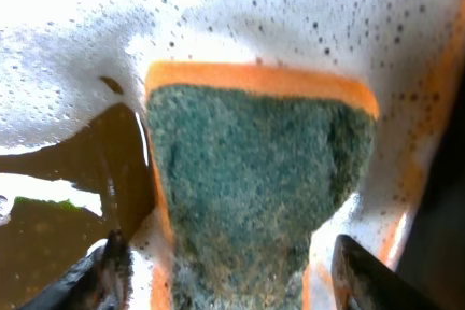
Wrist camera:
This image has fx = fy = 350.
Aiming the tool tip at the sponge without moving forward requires one centimetre to the right and four centimetres up.
